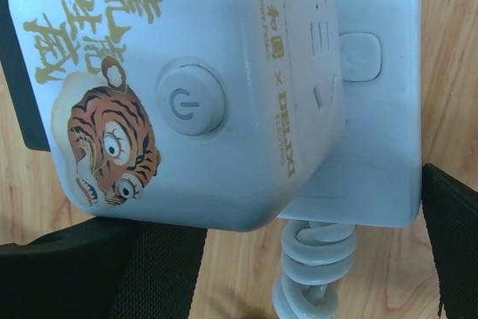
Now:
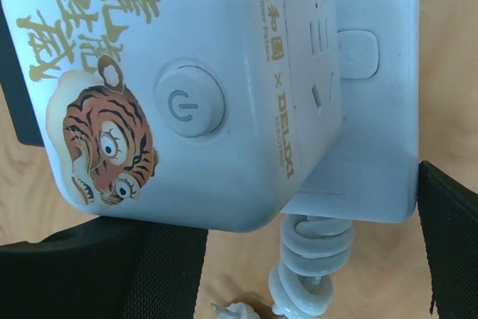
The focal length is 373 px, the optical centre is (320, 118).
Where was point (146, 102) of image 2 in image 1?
moved
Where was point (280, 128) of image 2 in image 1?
moved
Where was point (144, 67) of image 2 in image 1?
moved
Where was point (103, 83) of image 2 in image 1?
moved
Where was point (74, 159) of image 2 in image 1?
moved
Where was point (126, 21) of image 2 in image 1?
moved
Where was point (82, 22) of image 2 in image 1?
moved
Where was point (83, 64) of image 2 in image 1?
moved
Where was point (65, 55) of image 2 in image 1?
moved
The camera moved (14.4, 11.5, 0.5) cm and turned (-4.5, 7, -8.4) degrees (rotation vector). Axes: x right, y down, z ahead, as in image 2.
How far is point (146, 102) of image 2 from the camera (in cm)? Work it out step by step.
Match in image 1: it moved, so can't triangulate
Estimated depth ≈ 6.8 cm
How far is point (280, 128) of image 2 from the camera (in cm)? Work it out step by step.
Match in image 1: it moved, so can't triangulate
Estimated depth ≈ 7.2 cm
